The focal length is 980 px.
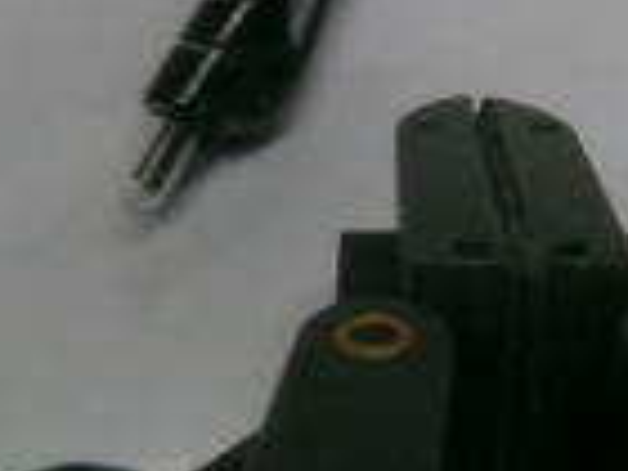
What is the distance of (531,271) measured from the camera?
76 millimetres

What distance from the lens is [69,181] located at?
0.414 ft

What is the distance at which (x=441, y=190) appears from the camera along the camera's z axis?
8.5 cm

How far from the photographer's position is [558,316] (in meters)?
0.076

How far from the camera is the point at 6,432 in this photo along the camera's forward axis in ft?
0.390

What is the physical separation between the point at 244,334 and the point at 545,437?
51 mm

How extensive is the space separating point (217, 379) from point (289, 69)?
0.039 meters

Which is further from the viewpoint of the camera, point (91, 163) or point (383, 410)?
point (91, 163)

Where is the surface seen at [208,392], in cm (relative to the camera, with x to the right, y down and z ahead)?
(-1.2, 1.8, 12.0)

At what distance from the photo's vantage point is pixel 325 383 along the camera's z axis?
67mm

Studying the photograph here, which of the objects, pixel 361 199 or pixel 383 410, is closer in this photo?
pixel 383 410

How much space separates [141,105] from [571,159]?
0.203 feet

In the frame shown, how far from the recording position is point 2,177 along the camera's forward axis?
0.126m

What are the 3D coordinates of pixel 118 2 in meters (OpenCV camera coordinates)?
(-0.026, -0.032, 0.132)

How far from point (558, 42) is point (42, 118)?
0.229ft

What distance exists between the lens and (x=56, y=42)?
0.131m

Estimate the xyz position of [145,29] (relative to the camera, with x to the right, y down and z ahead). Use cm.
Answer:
(-2.3, -2.8, 13.1)

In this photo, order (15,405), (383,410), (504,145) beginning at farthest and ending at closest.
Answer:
(15,405)
(504,145)
(383,410)

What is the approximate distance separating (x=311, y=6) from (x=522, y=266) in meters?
0.061

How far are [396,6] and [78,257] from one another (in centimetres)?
5.4

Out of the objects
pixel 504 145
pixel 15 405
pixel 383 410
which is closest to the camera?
pixel 383 410

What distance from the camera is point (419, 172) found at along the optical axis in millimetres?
88

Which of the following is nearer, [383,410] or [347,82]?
[383,410]
